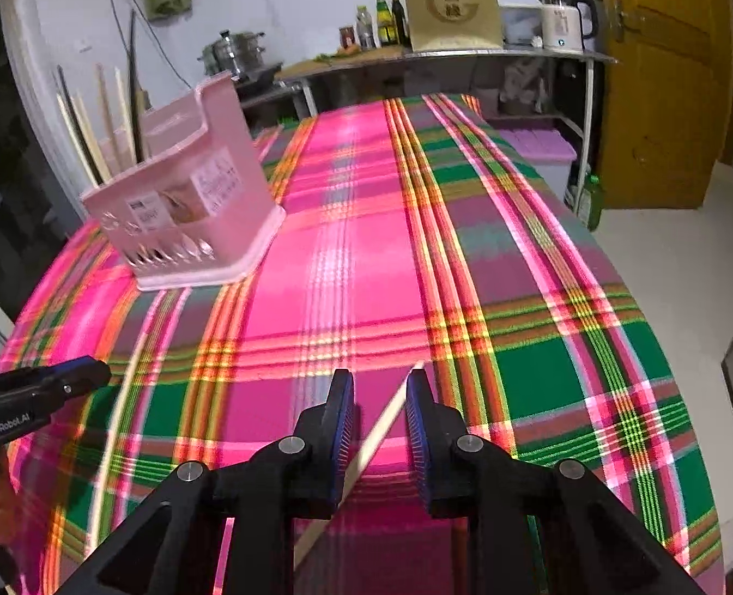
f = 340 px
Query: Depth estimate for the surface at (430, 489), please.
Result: 0.067 m
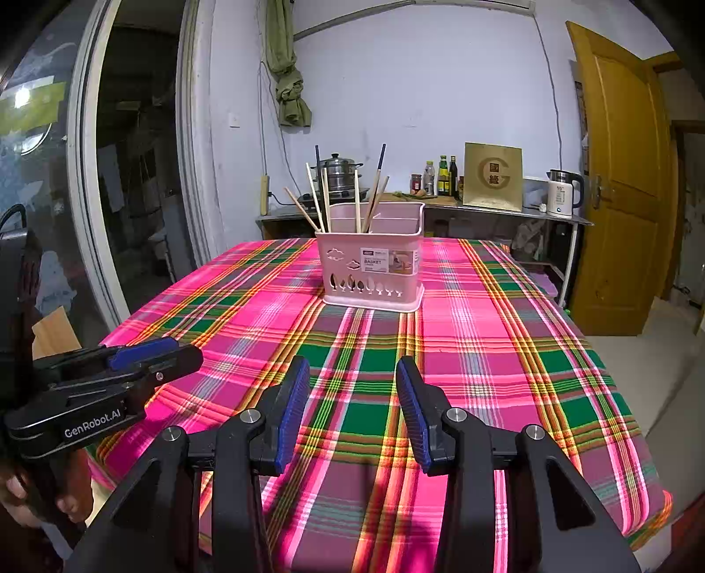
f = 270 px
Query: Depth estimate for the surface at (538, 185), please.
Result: 1.139 m
